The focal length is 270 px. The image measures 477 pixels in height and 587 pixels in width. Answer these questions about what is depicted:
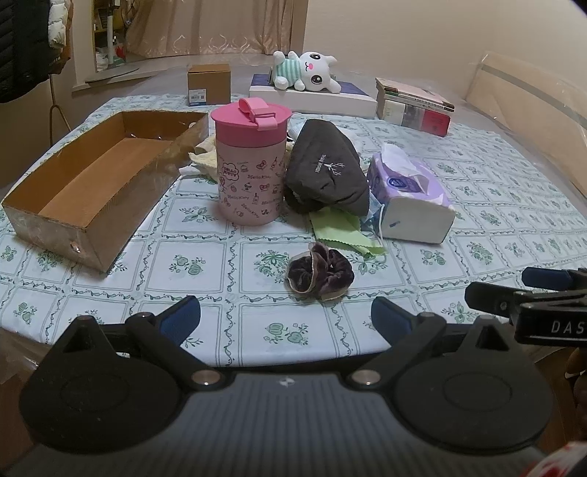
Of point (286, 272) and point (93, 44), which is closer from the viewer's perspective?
point (286, 272)

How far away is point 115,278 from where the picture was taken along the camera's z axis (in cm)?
25.4

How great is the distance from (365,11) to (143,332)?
5.642 ft

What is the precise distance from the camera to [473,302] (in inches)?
5.86

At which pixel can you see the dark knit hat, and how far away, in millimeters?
[327,169], 325 millimeters

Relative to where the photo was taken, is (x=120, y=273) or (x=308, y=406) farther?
(x=120, y=273)

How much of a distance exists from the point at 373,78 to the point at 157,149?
133.1 cm

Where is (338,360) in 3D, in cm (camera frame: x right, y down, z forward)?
(4.4, 11.1, 21.5)

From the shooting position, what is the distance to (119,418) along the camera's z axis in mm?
40

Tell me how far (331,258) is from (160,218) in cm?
21.9

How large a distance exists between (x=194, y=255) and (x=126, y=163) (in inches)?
10.55

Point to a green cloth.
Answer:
(341, 231)

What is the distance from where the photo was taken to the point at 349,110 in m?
0.683

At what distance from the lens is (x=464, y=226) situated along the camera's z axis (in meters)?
0.372

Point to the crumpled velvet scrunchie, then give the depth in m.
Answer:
(319,273), 0.248 m

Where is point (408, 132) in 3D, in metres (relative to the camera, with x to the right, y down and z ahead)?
(0.330, -0.272, 0.660)

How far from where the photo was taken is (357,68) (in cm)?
136.6

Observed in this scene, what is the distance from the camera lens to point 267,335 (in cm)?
22.6

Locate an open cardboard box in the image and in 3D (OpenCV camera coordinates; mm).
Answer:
[92,184], at (-324, -80, 368)

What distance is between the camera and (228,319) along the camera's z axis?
0.777ft

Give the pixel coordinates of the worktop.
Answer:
(110,264)

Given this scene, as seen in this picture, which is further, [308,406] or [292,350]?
[292,350]

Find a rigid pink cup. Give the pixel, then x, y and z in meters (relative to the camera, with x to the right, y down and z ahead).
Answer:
(250, 165), at (-0.040, -0.071, 0.287)
